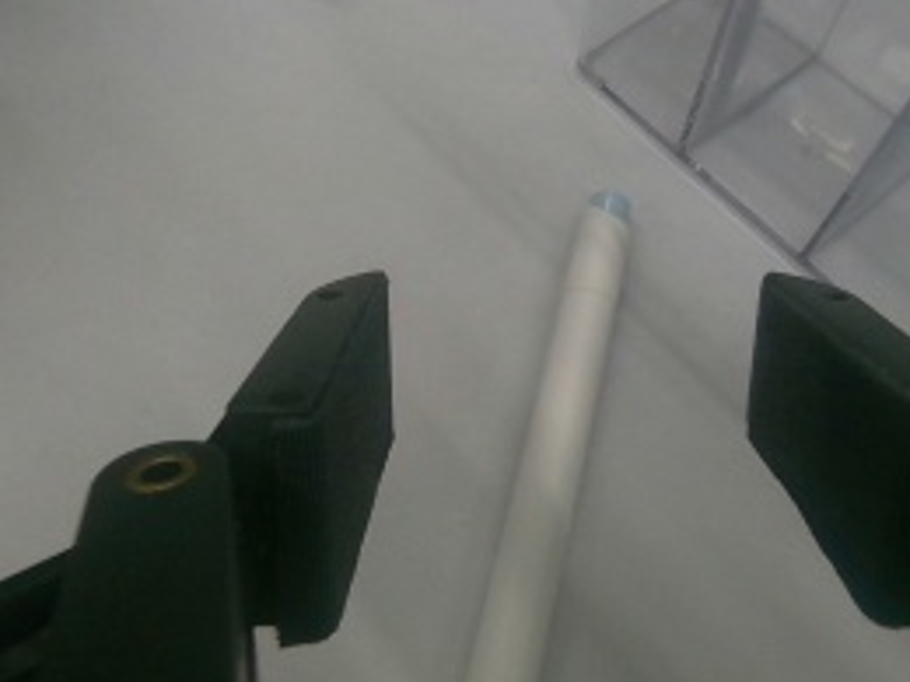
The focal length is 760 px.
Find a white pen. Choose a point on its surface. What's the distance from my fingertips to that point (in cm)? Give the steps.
Where the fingertips would meet: pixel (549, 337), depth ≈ 11.2 cm
White pen: pixel (523, 617), depth ≈ 14.0 cm
Ahead = object depth − fingertip depth = 14.0 − 11.2 = 2.8 cm
Right of the fingertips ≈ -0.3 cm
Down from the fingertips ≈ 5.4 cm
Distance = √(ahead² + right² + down²) = √(2.8² + (-0.3)² + 5.4²) = 6.1 cm
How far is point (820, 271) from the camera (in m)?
0.18
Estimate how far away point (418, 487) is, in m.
0.16
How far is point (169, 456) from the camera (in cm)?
6.7
